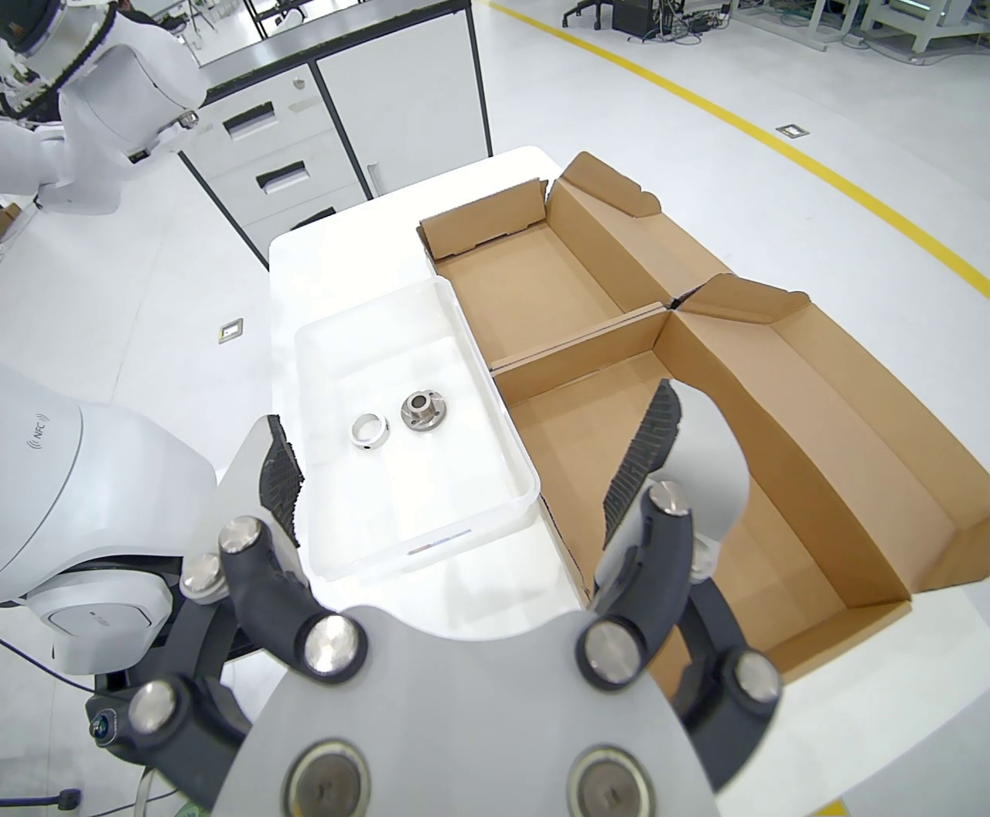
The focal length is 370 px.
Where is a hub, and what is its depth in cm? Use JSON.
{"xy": [425, 409], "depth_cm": 43.8}
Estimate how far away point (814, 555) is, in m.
0.304
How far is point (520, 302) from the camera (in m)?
0.534
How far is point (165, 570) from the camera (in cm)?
42.8
